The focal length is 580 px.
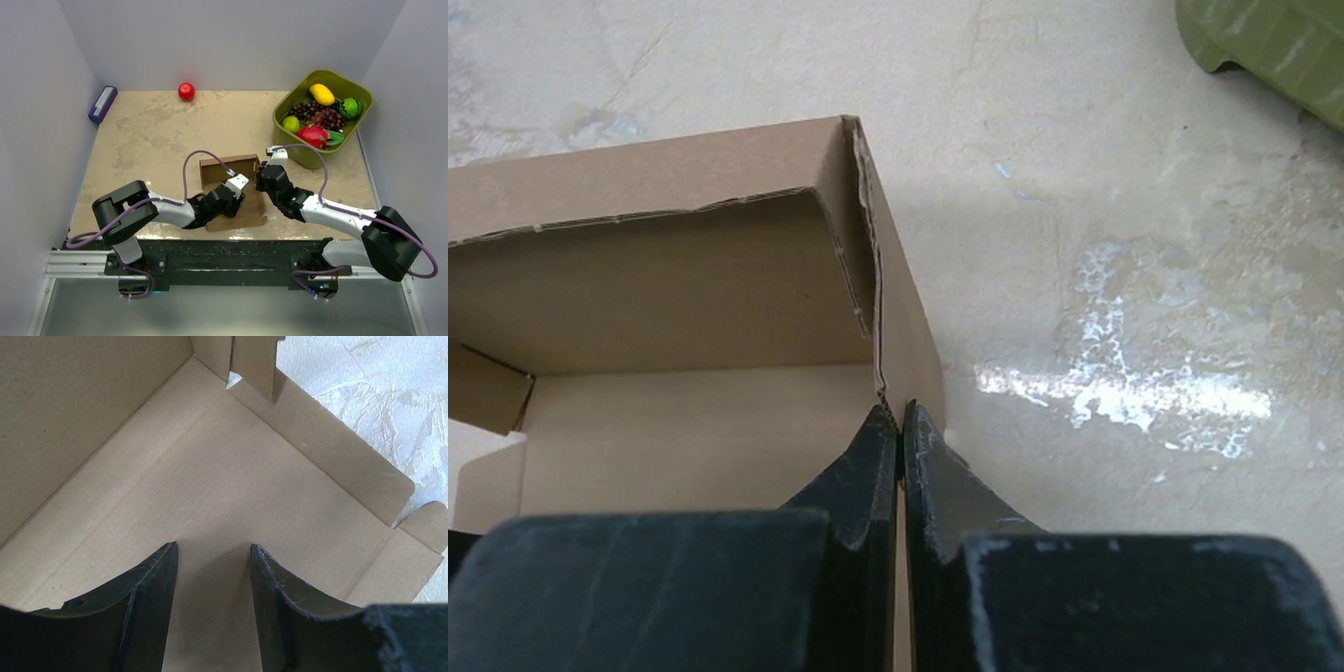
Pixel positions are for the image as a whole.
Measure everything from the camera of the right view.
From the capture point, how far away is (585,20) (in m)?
0.317

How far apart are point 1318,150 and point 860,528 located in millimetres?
245

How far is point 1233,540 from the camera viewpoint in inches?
1.27

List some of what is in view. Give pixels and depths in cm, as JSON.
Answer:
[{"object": "box", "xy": [674, 297], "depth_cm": 19.5}]

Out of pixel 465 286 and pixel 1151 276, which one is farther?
pixel 1151 276

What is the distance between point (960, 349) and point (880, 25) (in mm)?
162

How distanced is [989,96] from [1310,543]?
0.216 m

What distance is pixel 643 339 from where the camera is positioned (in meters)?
0.229

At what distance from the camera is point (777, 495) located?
0.237 metres

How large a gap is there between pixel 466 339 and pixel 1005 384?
8.73 inches

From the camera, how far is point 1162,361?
21.8 centimetres

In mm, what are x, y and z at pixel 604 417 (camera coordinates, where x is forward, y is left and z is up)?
(261, 133, -37)

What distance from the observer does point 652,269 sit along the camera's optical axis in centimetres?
18.0

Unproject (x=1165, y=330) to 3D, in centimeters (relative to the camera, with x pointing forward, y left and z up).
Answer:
(22.0, -10.4, 0.2)

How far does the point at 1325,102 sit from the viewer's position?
0.192 meters

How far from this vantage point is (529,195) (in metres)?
0.150

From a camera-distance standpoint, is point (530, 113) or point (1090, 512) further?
point (530, 113)

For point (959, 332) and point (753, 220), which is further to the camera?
point (959, 332)
